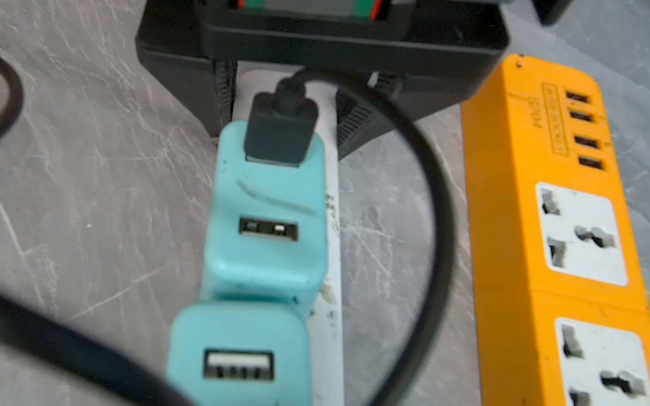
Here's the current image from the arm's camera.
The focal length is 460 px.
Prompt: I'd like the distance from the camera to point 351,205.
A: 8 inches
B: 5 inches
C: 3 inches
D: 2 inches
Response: A

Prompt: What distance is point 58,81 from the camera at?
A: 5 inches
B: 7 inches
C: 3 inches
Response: B

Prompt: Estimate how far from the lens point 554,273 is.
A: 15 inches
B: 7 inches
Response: B

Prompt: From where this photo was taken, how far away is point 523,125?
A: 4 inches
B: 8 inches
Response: B

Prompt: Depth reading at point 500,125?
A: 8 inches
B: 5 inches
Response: A

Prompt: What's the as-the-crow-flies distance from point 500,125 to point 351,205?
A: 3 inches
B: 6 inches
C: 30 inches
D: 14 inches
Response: A

